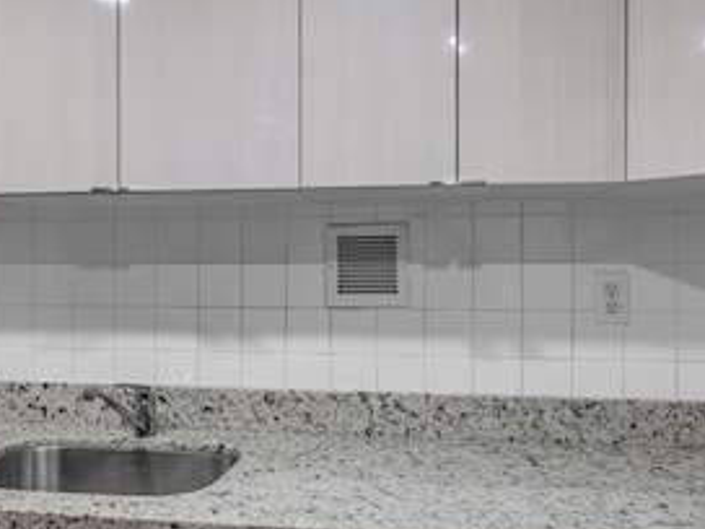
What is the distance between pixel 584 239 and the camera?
6.36ft

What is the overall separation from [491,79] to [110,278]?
3.63 ft

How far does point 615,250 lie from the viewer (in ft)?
6.32

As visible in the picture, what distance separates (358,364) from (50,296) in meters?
0.85

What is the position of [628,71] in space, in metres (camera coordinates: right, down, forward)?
(0.54, -0.38, 1.61)

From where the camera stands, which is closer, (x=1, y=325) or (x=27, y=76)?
(x=27, y=76)

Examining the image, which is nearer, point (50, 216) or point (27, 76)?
point (27, 76)

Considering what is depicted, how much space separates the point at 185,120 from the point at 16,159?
41 cm

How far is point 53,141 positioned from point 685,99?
51.8 inches

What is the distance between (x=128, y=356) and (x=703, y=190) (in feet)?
4.69

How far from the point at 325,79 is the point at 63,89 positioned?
599mm

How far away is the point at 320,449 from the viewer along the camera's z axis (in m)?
1.81

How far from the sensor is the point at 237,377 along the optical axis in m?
2.02

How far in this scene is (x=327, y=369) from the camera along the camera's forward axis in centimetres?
200

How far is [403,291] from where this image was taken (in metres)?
1.97

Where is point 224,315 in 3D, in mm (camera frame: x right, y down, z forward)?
(-337, 132, 2033)

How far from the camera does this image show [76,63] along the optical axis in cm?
175

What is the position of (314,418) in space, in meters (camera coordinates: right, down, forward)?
(-0.10, 0.39, 1.97)

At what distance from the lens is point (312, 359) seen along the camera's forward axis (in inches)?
78.9

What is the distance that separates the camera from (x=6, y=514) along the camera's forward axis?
1.35 m
